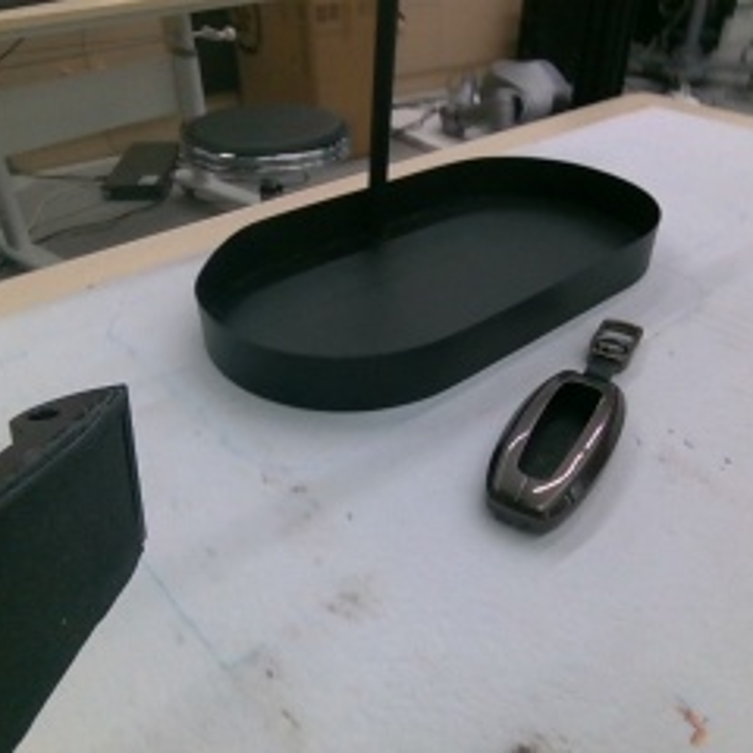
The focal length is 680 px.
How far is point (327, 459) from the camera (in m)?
0.277
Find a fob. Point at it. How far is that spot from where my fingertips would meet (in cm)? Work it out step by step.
Where the fingertips would meet: at (453, 421), depth ≈ 11.4 cm
Fob: at (553, 450), depth ≈ 26.3 cm
Forward = object depth - fingertip depth = 26.3 - 11.4 = 14.9 cm
Right of the fingertips ≈ 5.1 cm
Down from the fingertips ≈ 2.1 cm
Straight-line distance = √(forward² + right² + down²) = √(14.9² + 5.1² + 2.1²) = 15.9 cm
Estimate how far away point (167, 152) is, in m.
2.378
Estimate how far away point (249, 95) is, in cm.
248.5
